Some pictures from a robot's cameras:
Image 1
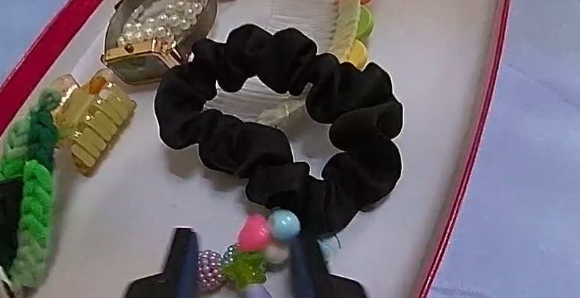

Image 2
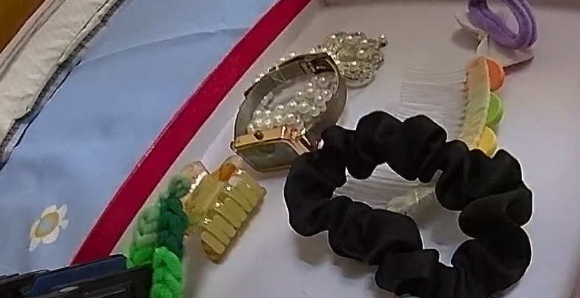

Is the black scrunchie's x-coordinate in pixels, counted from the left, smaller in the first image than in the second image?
yes
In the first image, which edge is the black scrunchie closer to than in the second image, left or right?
left
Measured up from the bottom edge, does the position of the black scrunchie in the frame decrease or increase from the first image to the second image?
decrease
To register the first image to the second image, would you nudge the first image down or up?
down
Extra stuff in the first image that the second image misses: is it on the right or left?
right
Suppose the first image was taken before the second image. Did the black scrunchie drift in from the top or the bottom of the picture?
the top
